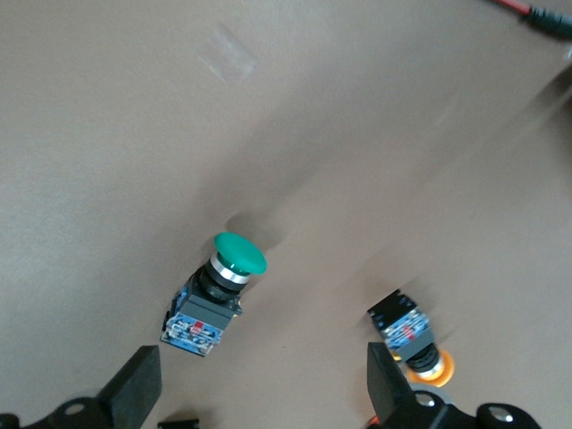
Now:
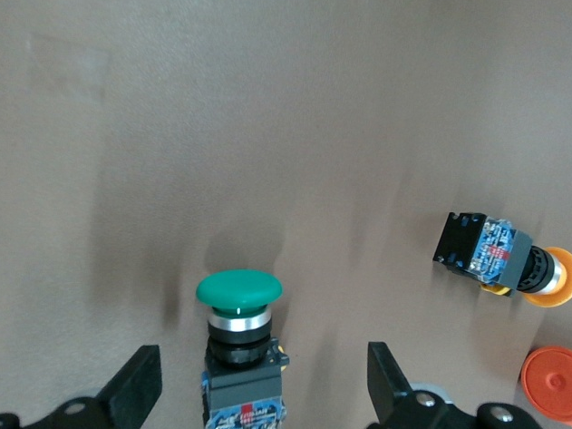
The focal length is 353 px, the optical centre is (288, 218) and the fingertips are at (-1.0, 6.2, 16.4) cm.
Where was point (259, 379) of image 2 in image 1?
[217, 313]
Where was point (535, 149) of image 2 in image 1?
[479, 284]
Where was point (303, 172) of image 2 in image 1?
[324, 205]
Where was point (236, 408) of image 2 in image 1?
[193, 320]
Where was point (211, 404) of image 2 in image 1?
[181, 308]
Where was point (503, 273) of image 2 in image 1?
[402, 347]
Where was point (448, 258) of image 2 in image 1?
[376, 316]
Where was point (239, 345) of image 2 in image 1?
[219, 285]
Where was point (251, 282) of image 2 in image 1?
[251, 254]
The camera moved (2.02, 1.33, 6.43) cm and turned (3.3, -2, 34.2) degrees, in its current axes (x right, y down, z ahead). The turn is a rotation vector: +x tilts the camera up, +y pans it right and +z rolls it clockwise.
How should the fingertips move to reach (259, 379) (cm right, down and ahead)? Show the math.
Match in image 1: (217, 313)
Lens distortion: small
Corrected for the turn = (217, 313) rotated by (-3.3, 2, -34.2) degrees = (300, 354)
Shift in x = 300 - 259 = 41 px
Pixels from centre = 300 - 288 = 12 px
Depth = (focal length · move right - pixels from centre · move ahead) / shift = (353 · 2.02 - 12 · 6.43) / 41 = (713.06 - 77.16) / 41 = 635.9 / 41 = 15.5 cm
Right of the camera = (x - centre x) · depth / focal length = (259 - 288) · 15.5 / 353 = -1.3 cm
Down from the camera = (y - centre y) · depth / focal length = (379 - 218) · 15.5 / 353 = 7.1 cm
Offset = (right, down, depth) - fingertips = (-1.3, 7.1, 15.5) - (-1.0, 6.2, 16.4) = (-0.3, 0.9, -0.9) cm
Would the fingertips close on that exact spot? yes
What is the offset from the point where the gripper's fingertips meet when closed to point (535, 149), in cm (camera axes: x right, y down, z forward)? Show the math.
Match in image 1: (479, 284)
Lens distortion: small
Corrected for the turn = (479, 284) rotated by (-3.3, 2, -34.2) degrees = (505, 180)
Shift in y = 180 - 149 = 31 px
Pixels from centre = 180 - 218 = -38 px
Depth = (focal length · move down - pixels from centre · move ahead) / shift = (353 · 1.33 - (-38) · 6.43) / 31 = (469.49 - (-244.34)) / 31 = 713.83 / 31 = 23.0 cm
Right of the camera ≈ 16.3 cm
Down from the camera ≈ -4.6 cm
Offset = (right, down, depth) - fingertips = (16.3, -4.6, 23.0) - (-1.0, 6.2, 16.4) = (17.3, -10.8, 6.6) cm
Would the fingertips close on that exact spot? no
